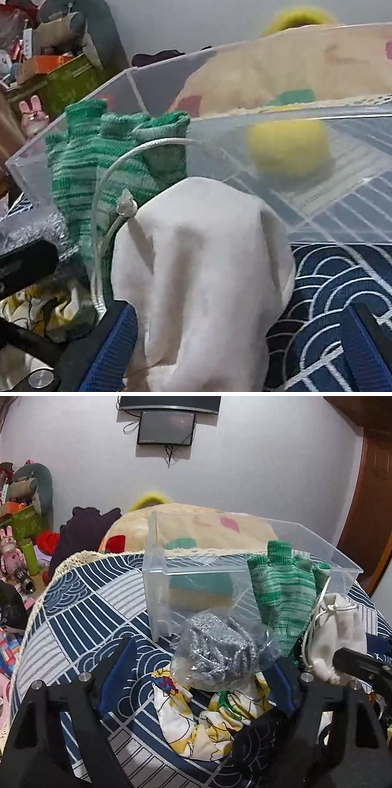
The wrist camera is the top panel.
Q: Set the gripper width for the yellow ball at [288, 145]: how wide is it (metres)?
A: 0.032 m
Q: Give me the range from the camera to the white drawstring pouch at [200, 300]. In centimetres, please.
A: 10.5 cm
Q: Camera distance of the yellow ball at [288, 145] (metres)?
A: 0.135 m
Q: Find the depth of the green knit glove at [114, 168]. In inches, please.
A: 5.0 in
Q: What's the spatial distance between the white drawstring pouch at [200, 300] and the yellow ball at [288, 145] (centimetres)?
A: 6.8 cm
